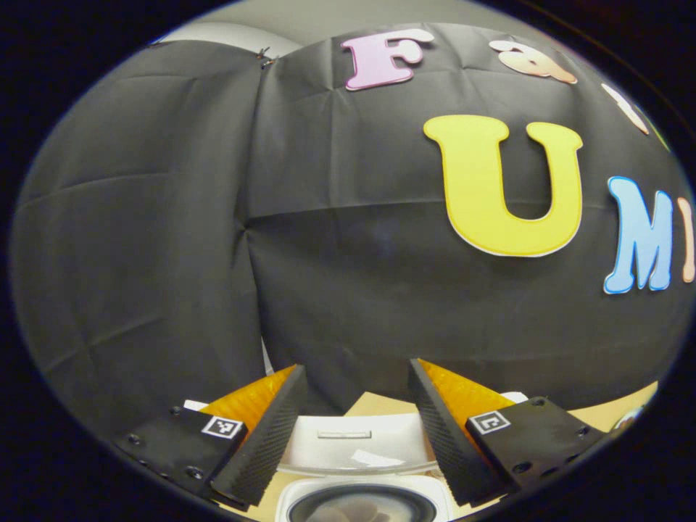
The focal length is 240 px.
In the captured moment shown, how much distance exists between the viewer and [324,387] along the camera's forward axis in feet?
2.213

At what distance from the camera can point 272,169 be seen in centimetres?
61.3

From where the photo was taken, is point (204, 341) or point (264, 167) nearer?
point (204, 341)

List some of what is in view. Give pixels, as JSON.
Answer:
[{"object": "dark pot", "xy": [361, 504]}]

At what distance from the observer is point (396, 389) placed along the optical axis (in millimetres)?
565

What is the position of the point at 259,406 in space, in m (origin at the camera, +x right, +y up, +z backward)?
(-0.041, -0.074, -0.080)

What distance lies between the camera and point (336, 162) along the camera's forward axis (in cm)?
53.1

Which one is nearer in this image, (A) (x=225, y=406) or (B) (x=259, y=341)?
(A) (x=225, y=406)

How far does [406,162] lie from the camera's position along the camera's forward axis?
457mm

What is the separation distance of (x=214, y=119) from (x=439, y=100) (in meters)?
0.652

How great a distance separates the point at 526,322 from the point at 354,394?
56.1 cm

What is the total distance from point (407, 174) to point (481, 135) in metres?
0.200

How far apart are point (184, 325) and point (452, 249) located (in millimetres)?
699

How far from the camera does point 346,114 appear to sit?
0.500 meters

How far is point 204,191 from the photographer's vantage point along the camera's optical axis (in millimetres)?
532

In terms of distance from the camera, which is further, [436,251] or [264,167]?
[264,167]

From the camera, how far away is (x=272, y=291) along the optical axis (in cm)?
67.1

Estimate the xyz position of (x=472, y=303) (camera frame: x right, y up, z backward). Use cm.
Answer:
(27.0, -10.5, -44.4)
